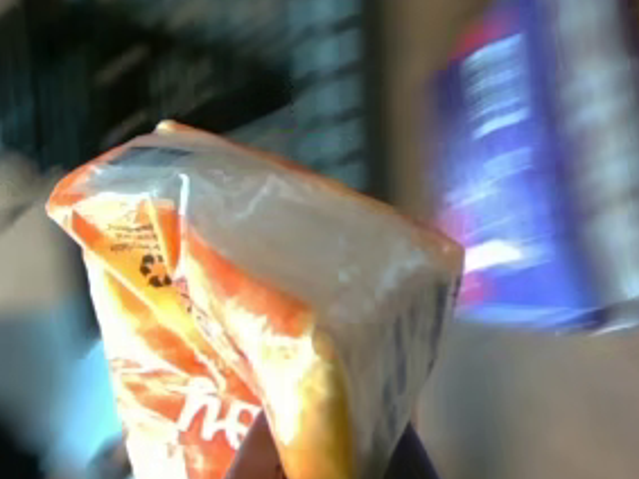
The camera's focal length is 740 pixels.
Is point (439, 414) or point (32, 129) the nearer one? Point (32, 129).
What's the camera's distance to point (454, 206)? Approximately 333mm.
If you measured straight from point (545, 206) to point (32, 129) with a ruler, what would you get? Approximately 186mm.
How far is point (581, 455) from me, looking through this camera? Approximately 366mm.
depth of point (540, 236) Approximately 257mm.
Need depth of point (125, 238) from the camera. Approximately 99mm.
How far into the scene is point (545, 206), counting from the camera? Approximately 256mm.
